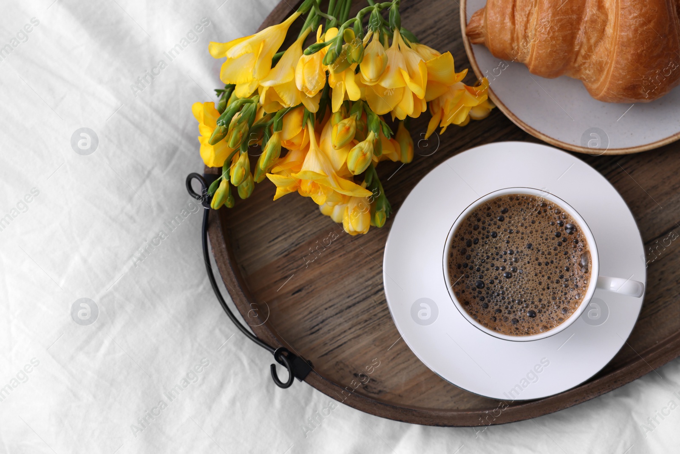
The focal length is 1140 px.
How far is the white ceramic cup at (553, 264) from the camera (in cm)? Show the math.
Edges: (446, 285), (644, 285)
True span ≈ 11.9 cm
Span in the image = 644 - 446 = 198 px
Depth = focal length × true span / span in the image = 1140 × 11.9 / 198 = 68.5 cm
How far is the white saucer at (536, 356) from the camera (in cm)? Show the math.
Edges: (382, 270), (646, 270)
True span ≈ 16.7 cm
Span in the image = 646 - 382 = 264 px
Depth = focal length × true span / span in the image = 1140 × 16.7 / 264 = 72.1 cm
